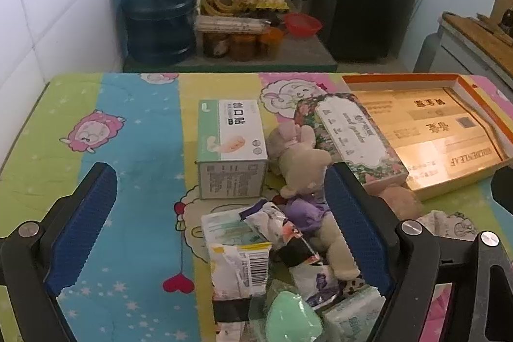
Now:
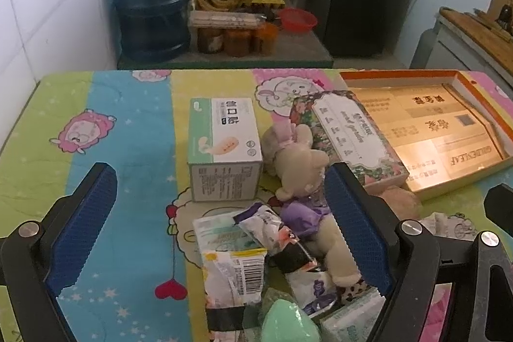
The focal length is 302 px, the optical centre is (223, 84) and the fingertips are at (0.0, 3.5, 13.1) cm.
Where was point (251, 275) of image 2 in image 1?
[257, 268]
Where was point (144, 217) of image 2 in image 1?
[154, 213]
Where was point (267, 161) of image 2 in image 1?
[272, 160]
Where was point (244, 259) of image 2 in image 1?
[250, 253]
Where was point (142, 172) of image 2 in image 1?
[153, 168]
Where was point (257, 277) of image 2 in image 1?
[262, 270]
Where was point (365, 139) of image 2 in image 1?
[366, 139]
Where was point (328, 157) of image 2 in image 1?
[331, 157]
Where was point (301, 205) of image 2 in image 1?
[305, 202]
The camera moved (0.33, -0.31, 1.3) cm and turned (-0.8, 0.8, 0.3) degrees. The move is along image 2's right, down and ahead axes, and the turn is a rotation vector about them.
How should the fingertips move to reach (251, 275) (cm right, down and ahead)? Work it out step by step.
Match in image 1: (257, 268)
Lens distortion: too large to triangulate
Depth ≈ 19.2 cm
Right of the camera ≈ 2.1 cm
Down from the camera ≈ 14.3 cm
Offset = (right, down, depth) - fingertips = (2.1, 14.3, 19.2) - (0.0, 3.5, 13.1) = (2.1, 10.8, 6.1) cm
If I closed now, would that point be between the fingertips? no
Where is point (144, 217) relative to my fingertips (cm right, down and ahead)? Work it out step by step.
Match in image 1: (154, 213)
Lens distortion: too large to triangulate
Depth ≈ 27.5 cm
Right of the camera ≈ -7.9 cm
Down from the camera ≈ 13.3 cm
Offset = (right, down, depth) - fingertips = (-7.9, 13.3, 27.5) - (0.0, 3.5, 13.1) = (-7.9, 9.8, 14.4) cm
If I closed now, would that point be between the fingertips? no
